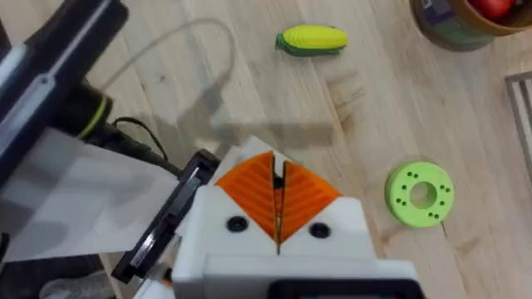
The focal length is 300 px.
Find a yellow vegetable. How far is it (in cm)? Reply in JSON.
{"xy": [312, 39], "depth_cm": 37.1}
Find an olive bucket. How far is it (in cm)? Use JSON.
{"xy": [453, 23], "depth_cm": 35.2}
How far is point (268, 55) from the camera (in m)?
0.40
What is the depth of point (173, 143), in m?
0.40
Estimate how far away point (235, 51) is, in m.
0.40
